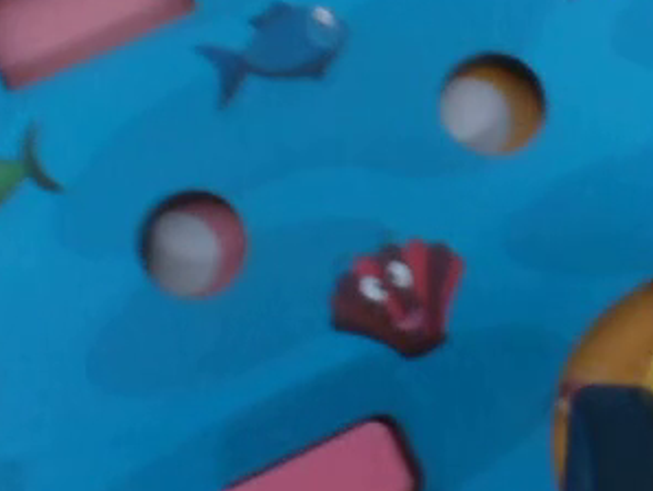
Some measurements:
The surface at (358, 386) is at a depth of 15.8 centimeters.
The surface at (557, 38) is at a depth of 16.5 centimeters.
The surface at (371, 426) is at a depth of 15.1 centimeters.
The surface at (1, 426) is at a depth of 15.9 centimeters.
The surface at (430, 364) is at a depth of 15.8 centimeters.
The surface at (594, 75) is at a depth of 16.4 centimeters.
